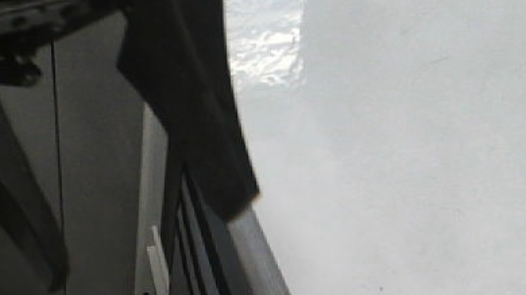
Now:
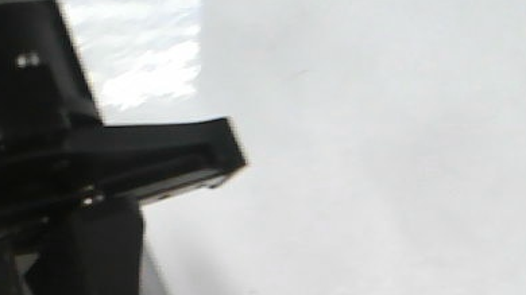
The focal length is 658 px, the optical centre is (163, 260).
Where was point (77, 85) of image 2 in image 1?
moved
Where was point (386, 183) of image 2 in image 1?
out of view
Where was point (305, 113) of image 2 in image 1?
[452, 103]
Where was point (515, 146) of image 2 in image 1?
out of view
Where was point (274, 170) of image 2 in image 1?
[410, 162]
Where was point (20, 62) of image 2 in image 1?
moved
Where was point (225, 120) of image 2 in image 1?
moved
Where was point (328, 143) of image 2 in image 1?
[477, 137]
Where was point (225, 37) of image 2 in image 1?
[364, 17]
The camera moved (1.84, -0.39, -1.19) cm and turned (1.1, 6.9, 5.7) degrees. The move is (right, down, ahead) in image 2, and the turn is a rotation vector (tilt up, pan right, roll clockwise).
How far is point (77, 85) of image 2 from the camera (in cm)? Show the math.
Same point in image 1: it moved, so can't triangulate
Estimated depth ≈ 16.6 cm
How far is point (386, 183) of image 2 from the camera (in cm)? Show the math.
Same point in image 1: out of view, so can't triangulate
Estimated depth ≈ 31.1 cm
